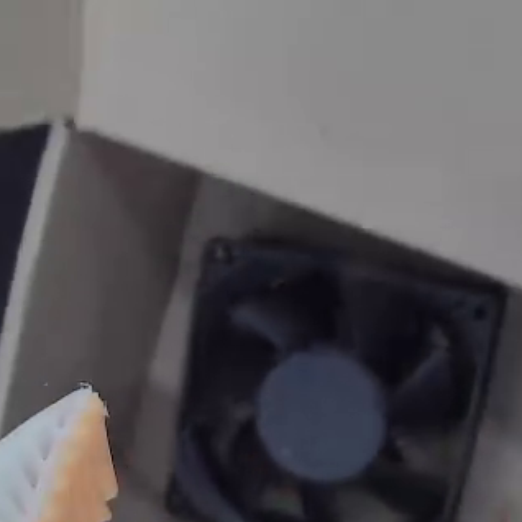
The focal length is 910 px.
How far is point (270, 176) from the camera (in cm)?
20.5
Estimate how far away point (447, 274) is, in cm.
27.3
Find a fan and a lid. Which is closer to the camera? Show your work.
Fan: at (329, 419), depth ≈ 27.3 cm
Lid: at (452, 58), depth ≈ 17.9 cm
Compare the depths: 17.9 < 27.3
Closer: lid
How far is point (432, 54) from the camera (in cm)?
18.0
